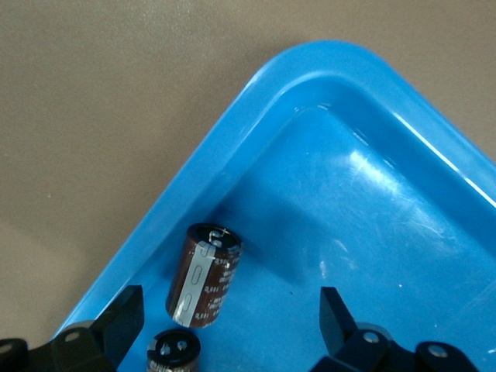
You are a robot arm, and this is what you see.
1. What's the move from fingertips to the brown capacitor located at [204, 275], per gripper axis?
1.1 centimeters left, 2.4 centimeters up, 2.2 centimeters back.
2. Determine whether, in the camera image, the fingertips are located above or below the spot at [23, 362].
Above.
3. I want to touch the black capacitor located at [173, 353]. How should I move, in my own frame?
3.3 centimeters left, 3.0 centimeters down, 0.1 centimeters forward.
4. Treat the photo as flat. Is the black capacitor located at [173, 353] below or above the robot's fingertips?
Below.
